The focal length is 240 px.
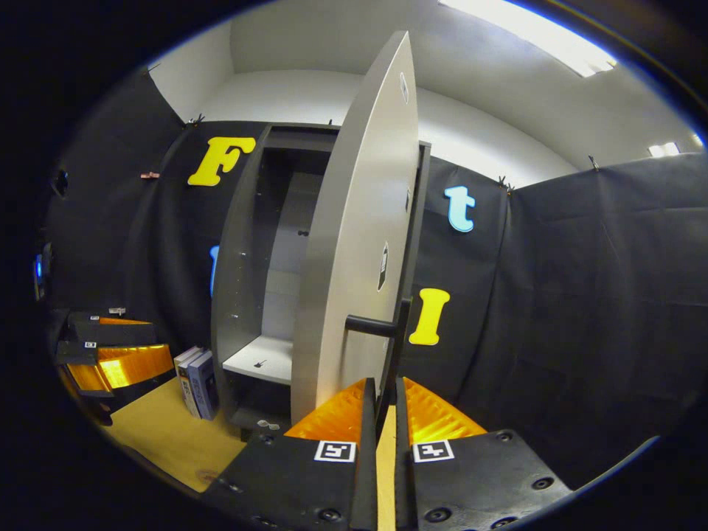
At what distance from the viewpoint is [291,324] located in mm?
713

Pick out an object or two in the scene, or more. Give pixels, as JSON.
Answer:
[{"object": "yellow table", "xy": [161, 435]}, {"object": "door", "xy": [354, 259]}]

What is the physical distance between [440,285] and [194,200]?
4.013ft

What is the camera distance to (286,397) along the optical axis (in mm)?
630

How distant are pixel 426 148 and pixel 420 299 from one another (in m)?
0.762

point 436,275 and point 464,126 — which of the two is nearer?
point 436,275

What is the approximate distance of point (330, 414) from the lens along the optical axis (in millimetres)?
88

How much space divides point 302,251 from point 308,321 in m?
0.634

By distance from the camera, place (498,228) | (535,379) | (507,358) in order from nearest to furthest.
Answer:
(535,379) → (507,358) → (498,228)

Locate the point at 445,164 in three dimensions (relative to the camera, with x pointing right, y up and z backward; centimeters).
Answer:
(47.4, 63.0, -110.7)

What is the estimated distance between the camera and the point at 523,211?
1.071 meters

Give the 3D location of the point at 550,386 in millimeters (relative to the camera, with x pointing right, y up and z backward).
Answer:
(864, -626, -657)

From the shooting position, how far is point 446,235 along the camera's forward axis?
107.2 cm

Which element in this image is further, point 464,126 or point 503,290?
point 464,126

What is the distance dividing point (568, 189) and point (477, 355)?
1.133 meters

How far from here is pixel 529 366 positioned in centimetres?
80.6

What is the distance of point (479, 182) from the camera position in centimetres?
113.2

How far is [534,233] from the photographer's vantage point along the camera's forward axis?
3.227 feet
